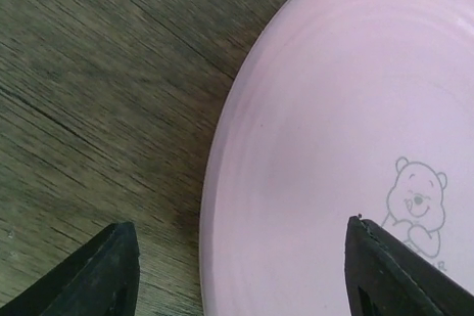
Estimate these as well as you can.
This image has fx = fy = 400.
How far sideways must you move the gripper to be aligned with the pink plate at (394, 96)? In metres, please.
right 0.063
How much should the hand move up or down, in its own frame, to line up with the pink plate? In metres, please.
up 0.004
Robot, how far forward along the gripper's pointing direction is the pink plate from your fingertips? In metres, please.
0.078
